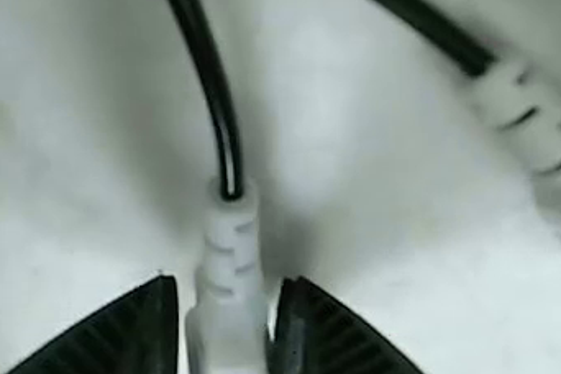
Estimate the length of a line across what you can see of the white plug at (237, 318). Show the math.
True span ≈ 1.3 cm
Edge pixels: (188, 323), (266, 316)
Span in the image = sqrt((266 - 188)^2 + (323 - 316)^2) = 78 px
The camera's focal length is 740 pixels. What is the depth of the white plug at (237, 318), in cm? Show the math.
Distance = focal length * true span / span in the image = 740 * 1.3 / 78 = 12.3 cm
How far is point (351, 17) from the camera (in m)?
0.093
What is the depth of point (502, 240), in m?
0.111
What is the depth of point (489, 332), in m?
0.124
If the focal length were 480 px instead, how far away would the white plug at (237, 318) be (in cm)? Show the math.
Distance = focal length * true span / span in the image = 480 * 1.3 / 78 = 8.0 cm
